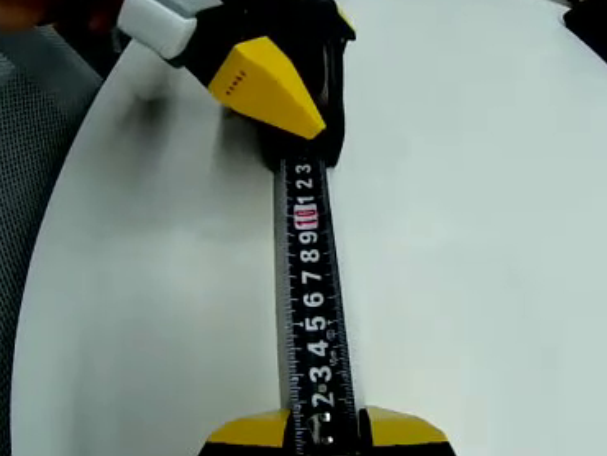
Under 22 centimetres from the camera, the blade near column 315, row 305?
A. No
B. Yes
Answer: B
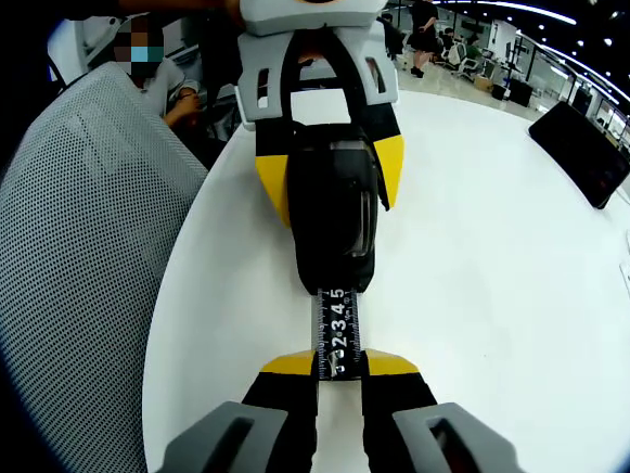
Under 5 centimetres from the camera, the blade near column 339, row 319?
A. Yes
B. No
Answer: B
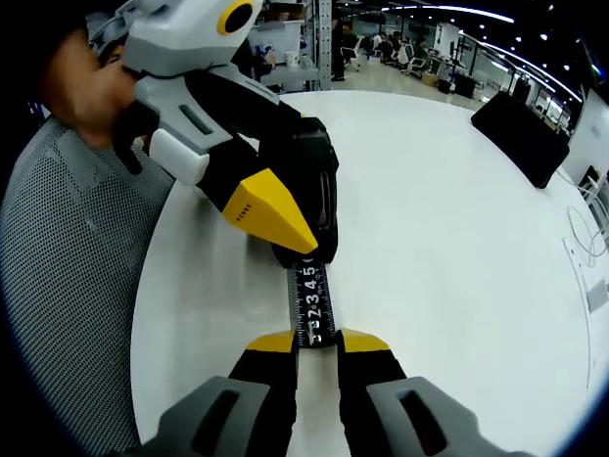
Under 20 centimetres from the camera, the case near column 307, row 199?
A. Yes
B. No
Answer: A
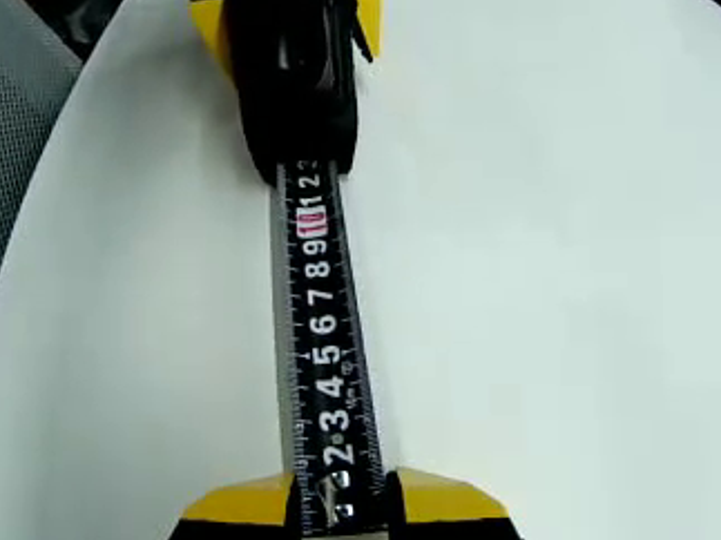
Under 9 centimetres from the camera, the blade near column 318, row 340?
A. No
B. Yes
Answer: A
